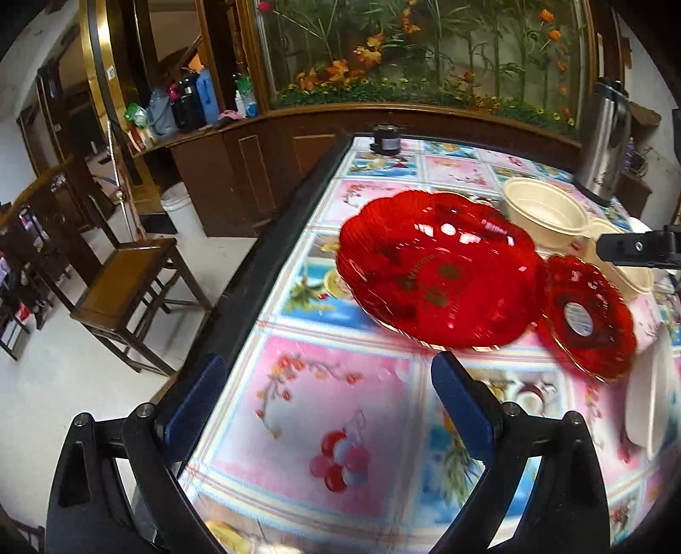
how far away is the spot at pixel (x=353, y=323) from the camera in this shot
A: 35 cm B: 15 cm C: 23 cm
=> C: 23 cm
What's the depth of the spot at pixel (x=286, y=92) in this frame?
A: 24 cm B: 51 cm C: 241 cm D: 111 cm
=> D: 111 cm
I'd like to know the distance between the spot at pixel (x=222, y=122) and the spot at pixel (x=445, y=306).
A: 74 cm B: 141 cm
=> B: 141 cm
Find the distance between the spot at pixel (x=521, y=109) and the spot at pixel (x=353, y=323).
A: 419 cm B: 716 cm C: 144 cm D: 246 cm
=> C: 144 cm
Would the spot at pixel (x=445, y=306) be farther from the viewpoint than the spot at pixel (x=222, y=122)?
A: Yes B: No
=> B: No
